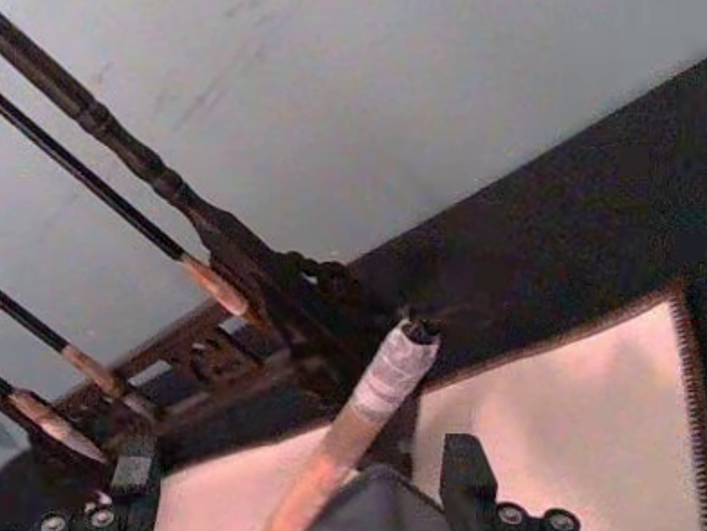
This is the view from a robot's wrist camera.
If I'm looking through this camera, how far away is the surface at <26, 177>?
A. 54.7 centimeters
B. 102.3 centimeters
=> A. 54.7 centimeters
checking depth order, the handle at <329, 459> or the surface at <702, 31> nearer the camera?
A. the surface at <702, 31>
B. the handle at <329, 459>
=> B. the handle at <329, 459>
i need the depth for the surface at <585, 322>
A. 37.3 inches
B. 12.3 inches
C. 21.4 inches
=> B. 12.3 inches
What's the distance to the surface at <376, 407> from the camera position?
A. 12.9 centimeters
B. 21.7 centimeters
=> B. 21.7 centimeters
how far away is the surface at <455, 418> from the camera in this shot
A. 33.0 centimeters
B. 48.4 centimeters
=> A. 33.0 centimeters
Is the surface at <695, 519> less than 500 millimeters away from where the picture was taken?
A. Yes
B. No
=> A. Yes
